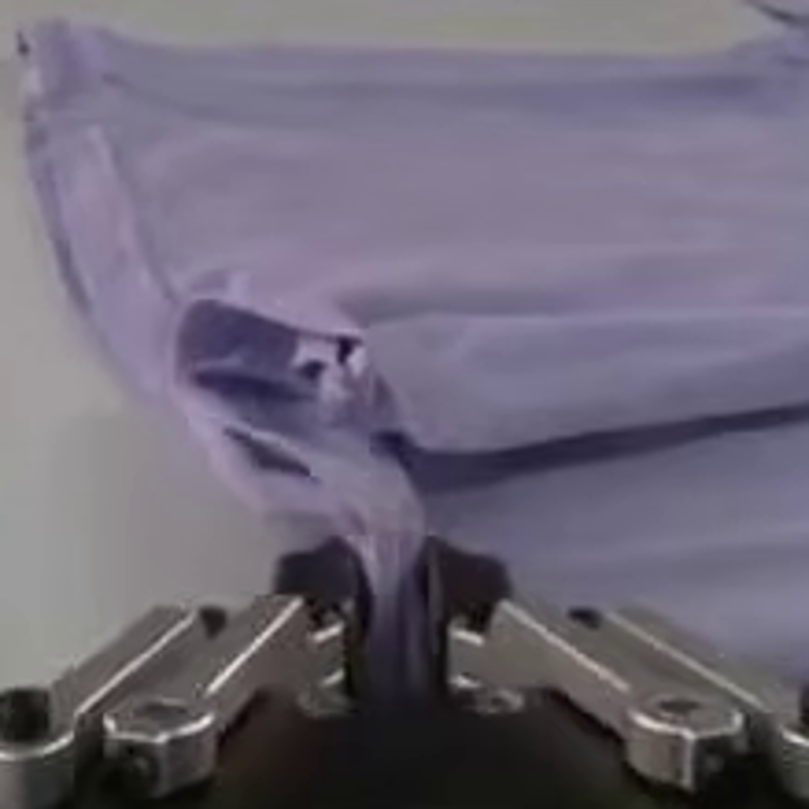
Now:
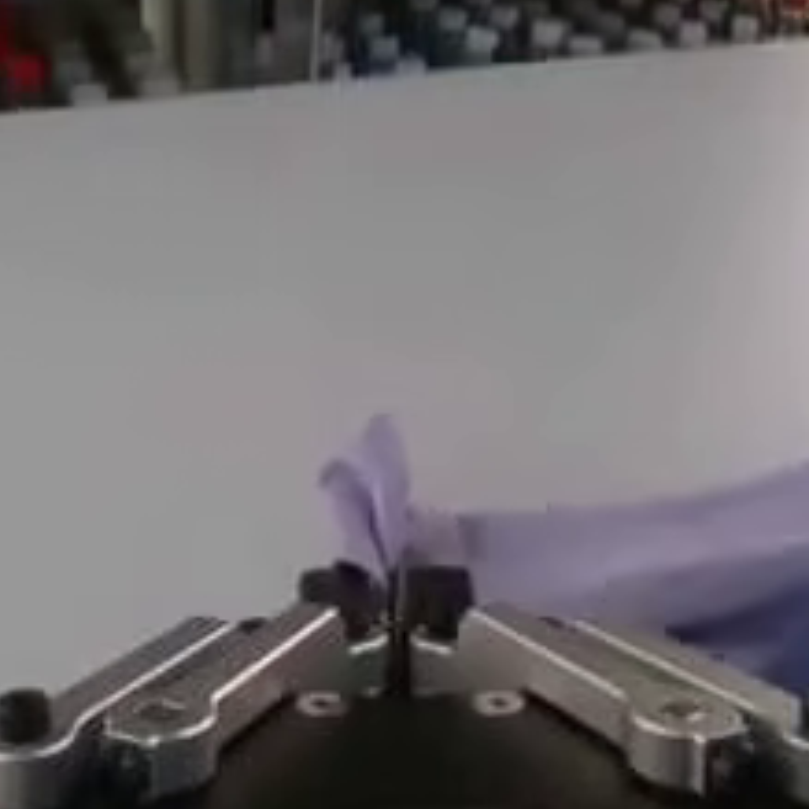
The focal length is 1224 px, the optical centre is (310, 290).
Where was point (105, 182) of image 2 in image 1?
[143, 25]
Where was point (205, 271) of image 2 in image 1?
[244, 129]
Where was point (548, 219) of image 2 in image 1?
[658, 121]
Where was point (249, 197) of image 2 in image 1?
[308, 58]
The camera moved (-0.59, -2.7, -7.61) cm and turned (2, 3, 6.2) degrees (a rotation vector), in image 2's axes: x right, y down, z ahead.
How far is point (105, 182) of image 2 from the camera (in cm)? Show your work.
Same point in image 1: (143, 25)
Lens distortion: small
Corrected for the turn = (143, 25) rotated by (-2, -3, -6.2) degrees = (53, 90)
Shift in y = 90 − 182 = -92 px
Pixels from centre = 90 − 290 = -200 px
Depth = (focal length × move down − pixels from centre × move ahead) / shift = (1224 × (-2.7) − (-200) × (-7.61)) / (-92) = (-3304.8 − 1522) / (-92) = -4826.8 / (-92) = 52.5 cm
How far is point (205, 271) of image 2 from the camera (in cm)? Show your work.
Same point in image 1: (244, 129)
Lens distortion: small
Corrected for the turn = (244, 129) rotated by (-2, -3, -6.2) degrees = (165, 183)
Shift in y = 183 − 271 = -88 px
Pixels from centre = 183 − 290 = -107 px
Depth = (focal length × move down − pixels from centre × move ahead) / shift = (1224 × (-2.7) − (-107) × (-7.61)) / (-88) = (-3304.8 − 814.27) / (-88) = -4119.07 / (-88) = 46.8 cm
